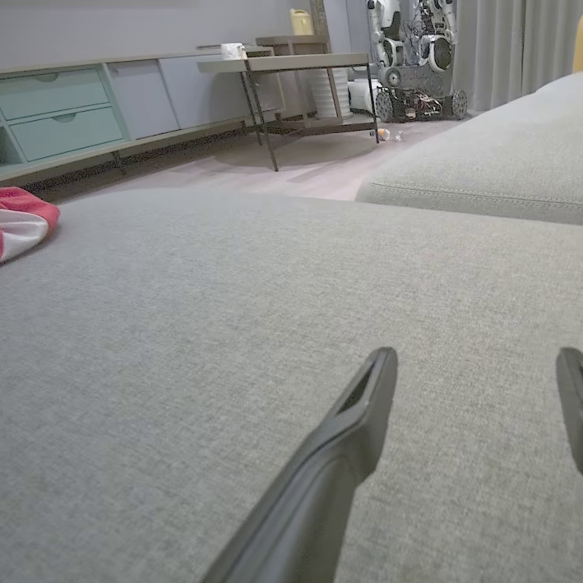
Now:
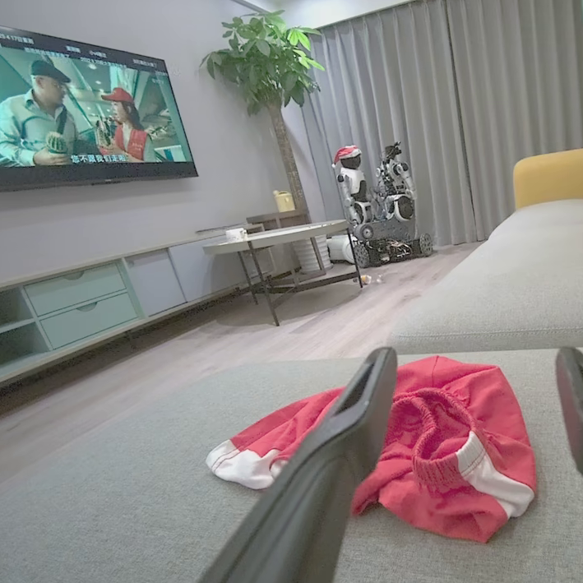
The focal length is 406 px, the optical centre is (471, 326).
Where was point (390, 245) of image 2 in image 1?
[419, 99]
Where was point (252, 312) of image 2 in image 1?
[253, 153]
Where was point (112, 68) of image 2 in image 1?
out of view
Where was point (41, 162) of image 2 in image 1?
out of view
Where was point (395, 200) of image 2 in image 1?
[431, 41]
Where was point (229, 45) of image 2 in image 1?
out of view
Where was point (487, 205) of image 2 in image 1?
[539, 70]
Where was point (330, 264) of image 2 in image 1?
[349, 112]
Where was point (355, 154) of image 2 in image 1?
out of view
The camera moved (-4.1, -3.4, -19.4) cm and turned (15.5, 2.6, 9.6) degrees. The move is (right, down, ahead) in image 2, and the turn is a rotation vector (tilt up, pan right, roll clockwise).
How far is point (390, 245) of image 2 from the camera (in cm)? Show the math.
Match in image 1: (419, 99)
Lens distortion: small
Without the rotation = (419, 99) rotated by (-15.5, -2.6, -9.6) degrees = (381, 237)
Shift in x = 381 - 390 = -9 px, too small to triangulate
Depth by eye ≈ 344.4 cm
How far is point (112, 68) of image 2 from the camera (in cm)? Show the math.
Match in image 1: out of view, so can't triangulate
Depth by eye ≈ 211.1 cm
